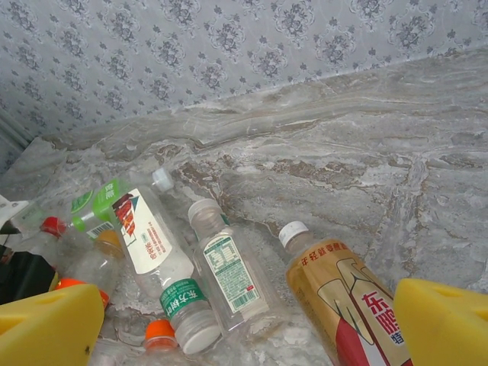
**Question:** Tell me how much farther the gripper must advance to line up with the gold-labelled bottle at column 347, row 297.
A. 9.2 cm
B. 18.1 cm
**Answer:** A. 9.2 cm

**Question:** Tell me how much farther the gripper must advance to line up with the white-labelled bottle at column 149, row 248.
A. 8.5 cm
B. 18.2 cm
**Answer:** B. 18.2 cm

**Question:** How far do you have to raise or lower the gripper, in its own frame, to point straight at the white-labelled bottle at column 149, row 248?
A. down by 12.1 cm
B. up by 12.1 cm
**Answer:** A. down by 12.1 cm

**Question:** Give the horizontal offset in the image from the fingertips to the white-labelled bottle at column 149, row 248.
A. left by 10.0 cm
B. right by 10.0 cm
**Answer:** A. left by 10.0 cm

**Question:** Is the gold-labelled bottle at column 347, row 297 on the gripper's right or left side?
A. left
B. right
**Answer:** B. right

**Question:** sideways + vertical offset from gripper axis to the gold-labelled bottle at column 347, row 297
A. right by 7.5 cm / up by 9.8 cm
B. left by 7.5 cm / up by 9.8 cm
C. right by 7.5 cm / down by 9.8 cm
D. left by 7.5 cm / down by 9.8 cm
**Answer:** C. right by 7.5 cm / down by 9.8 cm

